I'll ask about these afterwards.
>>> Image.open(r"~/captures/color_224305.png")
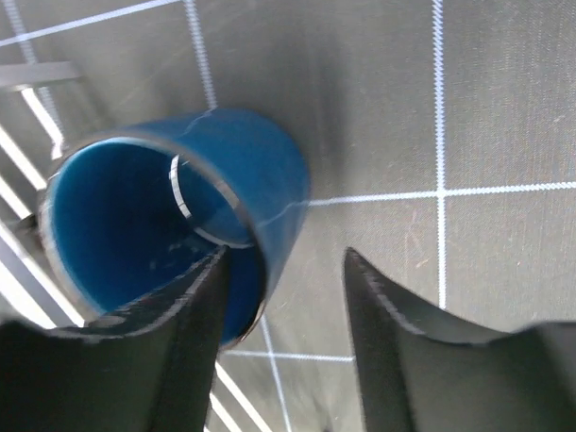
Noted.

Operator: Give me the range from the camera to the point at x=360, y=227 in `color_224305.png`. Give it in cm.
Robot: 19.6
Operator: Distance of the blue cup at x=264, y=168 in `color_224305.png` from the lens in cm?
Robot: 14.1
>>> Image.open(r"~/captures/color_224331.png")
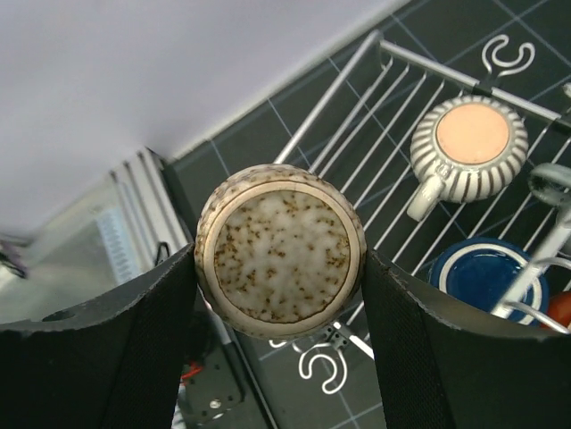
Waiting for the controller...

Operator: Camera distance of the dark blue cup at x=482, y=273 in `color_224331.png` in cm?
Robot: 27.1
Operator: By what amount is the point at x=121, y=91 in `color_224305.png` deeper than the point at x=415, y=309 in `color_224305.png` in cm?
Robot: 11.4
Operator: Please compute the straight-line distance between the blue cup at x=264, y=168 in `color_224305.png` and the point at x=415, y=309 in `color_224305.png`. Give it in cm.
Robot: 7.8
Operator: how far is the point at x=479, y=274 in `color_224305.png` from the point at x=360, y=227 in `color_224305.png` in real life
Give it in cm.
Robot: 6.6
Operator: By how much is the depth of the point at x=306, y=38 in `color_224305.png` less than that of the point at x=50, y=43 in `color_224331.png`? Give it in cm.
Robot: 21.7
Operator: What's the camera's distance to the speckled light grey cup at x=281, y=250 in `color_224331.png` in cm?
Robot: 13.0
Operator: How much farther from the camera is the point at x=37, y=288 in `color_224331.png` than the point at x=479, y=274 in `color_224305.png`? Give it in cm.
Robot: 38.7
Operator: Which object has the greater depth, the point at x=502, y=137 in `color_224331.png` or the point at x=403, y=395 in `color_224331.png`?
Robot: point at x=502, y=137 in `color_224331.png`
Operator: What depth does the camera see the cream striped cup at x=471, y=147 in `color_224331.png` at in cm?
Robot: 30.3
